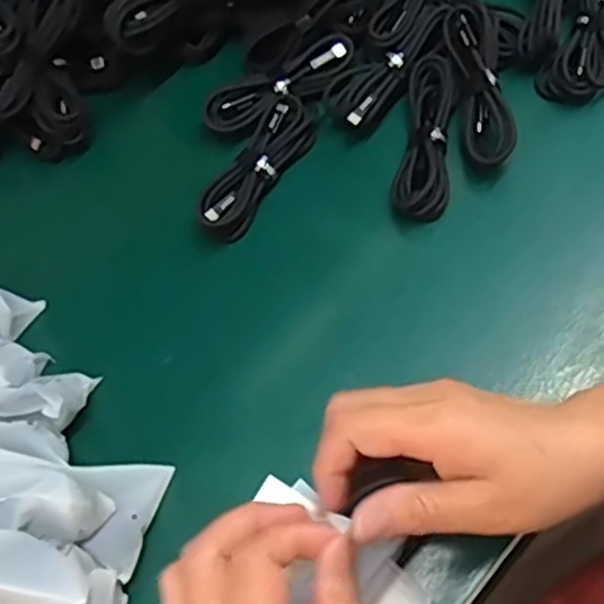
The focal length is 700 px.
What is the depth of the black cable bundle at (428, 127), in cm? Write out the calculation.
Edge pixels: (441, 54), (414, 221)
True size ~ 10.9 cm
Size in pixels = sqrt((441 - 414)**2 + (221 - 54)**2) = 169 px
Distance = focal length * true size / size in pixels = 700 * 10.9 / 169 = 45.1 cm
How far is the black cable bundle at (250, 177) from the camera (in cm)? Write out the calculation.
Edge pixels: (306, 104), (208, 232)
True size ~ 10.6 cm
Size in pixels = sqrt((306 - 208)**2 + (232 - 104)**2) = 161 px
Distance = focal length * true size / size in pixels = 700 * 10.6 / 161 = 46.1 cm
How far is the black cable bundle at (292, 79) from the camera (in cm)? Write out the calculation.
Edge pixels: (206, 125), (354, 50)
True size ~ 11.4 cm
Size in pixels = sqrt((354 - 206)**2 + (125 - 50)**2) = 166 px
Distance = focal length * true size / size in pixels = 700 * 11.4 / 166 = 48.1 cm
